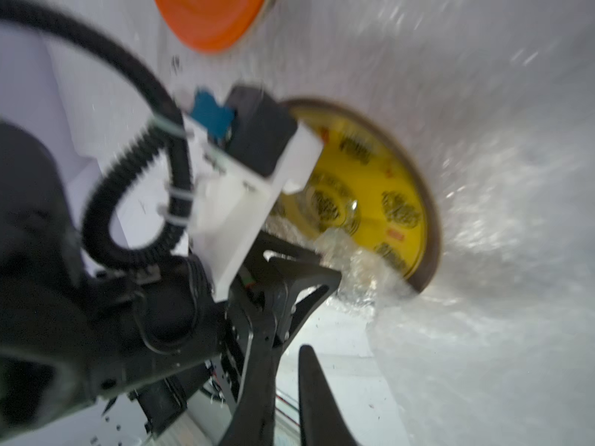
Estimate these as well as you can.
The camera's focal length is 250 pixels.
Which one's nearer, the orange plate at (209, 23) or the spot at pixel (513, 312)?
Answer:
The spot at pixel (513, 312).
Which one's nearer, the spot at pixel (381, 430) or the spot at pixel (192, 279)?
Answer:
The spot at pixel (192, 279).
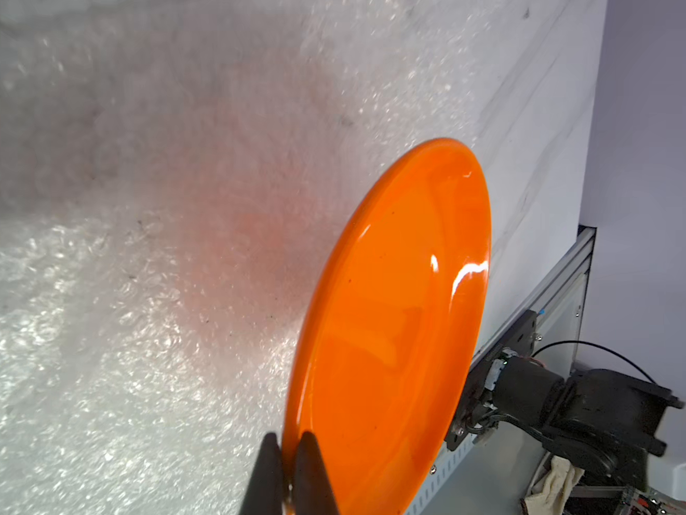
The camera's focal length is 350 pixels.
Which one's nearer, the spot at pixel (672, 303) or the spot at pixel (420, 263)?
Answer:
The spot at pixel (420, 263).
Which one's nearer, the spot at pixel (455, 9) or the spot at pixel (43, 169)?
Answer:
The spot at pixel (43, 169).
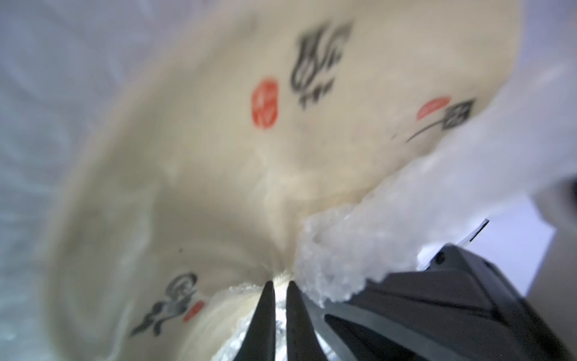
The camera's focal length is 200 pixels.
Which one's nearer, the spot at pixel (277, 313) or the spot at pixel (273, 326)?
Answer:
The spot at pixel (273, 326).
